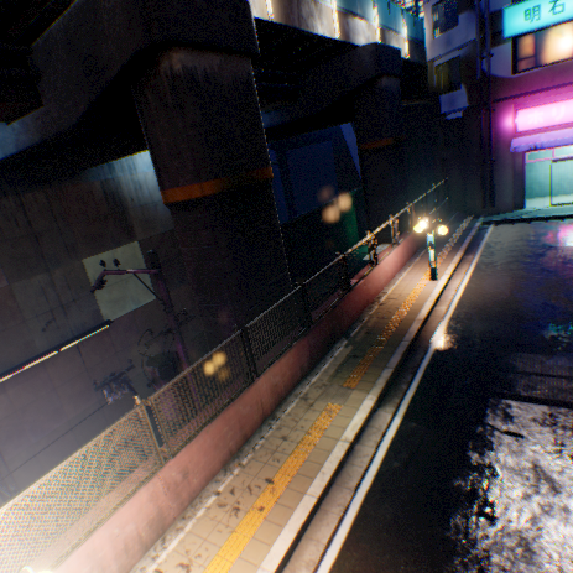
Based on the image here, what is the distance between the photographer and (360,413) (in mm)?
8236

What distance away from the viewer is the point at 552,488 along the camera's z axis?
6124mm

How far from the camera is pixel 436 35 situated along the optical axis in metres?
23.2

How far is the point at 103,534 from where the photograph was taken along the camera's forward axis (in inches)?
208

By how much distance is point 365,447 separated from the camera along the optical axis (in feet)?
24.9

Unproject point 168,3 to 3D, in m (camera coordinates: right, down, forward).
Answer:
(-2.44, -5.83, 8.21)

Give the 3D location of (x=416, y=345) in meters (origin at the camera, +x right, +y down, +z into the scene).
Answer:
(3.49, 1.63, 10.88)

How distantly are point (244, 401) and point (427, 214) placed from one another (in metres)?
15.4

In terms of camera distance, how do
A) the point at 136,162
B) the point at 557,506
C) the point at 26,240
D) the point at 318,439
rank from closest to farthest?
1. the point at 557,506
2. the point at 318,439
3. the point at 26,240
4. the point at 136,162

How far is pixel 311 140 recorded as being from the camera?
207 ft

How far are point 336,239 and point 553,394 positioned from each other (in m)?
34.6

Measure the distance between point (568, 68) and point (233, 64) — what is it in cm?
1763

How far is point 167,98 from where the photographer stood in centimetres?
870

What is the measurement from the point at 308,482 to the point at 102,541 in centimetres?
328

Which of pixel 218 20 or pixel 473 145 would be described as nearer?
pixel 218 20

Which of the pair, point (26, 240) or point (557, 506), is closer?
point (557, 506)

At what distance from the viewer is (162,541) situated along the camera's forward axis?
6.04 m

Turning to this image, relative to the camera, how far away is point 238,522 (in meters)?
6.18

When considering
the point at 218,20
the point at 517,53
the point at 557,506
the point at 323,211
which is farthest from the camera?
the point at 323,211

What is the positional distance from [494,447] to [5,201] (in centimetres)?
1659

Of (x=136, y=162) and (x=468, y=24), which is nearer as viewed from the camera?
(x=136, y=162)

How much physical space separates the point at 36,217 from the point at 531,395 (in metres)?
16.8

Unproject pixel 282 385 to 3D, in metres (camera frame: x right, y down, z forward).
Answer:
(-0.11, 2.30, 9.11)
